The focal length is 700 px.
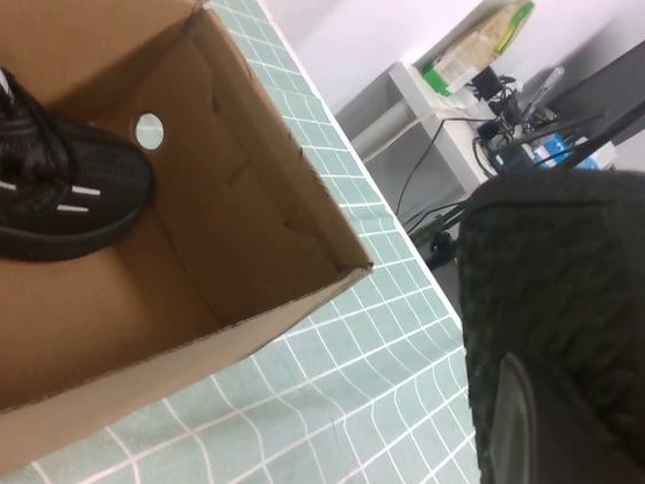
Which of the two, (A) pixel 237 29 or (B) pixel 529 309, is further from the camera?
(A) pixel 237 29

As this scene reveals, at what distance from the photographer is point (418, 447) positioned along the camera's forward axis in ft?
1.918

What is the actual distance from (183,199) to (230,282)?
0.066m

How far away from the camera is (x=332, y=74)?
121.4cm

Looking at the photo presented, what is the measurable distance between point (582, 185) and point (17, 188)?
29.5cm

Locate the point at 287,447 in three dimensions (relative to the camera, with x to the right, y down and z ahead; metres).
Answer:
(-0.023, 0.137, 0.463)

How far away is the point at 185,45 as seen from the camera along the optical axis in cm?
46.6

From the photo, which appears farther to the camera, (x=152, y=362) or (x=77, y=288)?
(x=77, y=288)

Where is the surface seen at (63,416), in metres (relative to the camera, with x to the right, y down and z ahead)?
(-0.094, 0.063, 0.254)

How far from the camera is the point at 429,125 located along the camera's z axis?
1.306 metres

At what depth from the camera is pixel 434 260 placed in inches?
39.13

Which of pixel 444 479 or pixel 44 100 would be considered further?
pixel 444 479

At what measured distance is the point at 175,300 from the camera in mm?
469

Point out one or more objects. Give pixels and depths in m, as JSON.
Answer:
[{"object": "black knit", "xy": [586, 319], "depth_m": 0.101}]

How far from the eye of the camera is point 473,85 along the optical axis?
1549mm

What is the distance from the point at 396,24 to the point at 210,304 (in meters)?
0.832

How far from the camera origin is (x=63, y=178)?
365 millimetres

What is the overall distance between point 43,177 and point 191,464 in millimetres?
178
